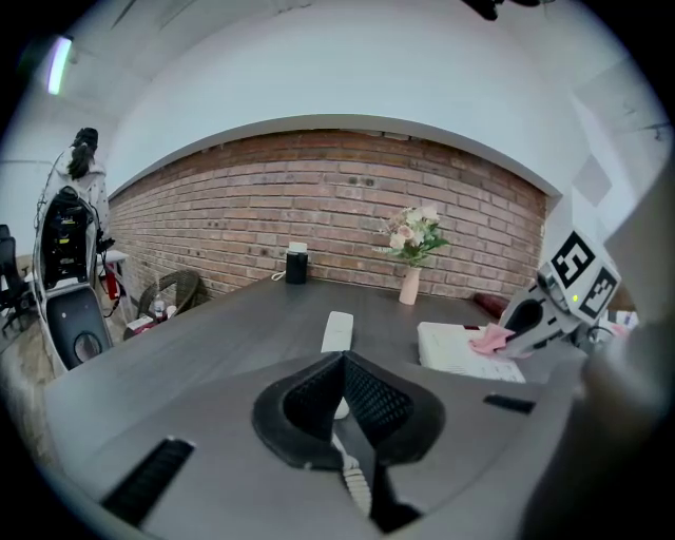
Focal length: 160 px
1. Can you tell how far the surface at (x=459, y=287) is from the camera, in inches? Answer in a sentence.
From where the picture was taken, the surface at (x=459, y=287) is about 25.1 in away.
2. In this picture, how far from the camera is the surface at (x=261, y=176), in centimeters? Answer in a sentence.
The estimated depth of the surface at (x=261, y=176) from the camera is 66.3 cm.
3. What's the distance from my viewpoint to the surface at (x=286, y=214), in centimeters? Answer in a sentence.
The z-distance from the camera to the surface at (x=286, y=214) is 68.2 cm.
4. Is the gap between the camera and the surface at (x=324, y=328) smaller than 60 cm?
Yes.
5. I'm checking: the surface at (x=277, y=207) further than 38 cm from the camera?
Yes.
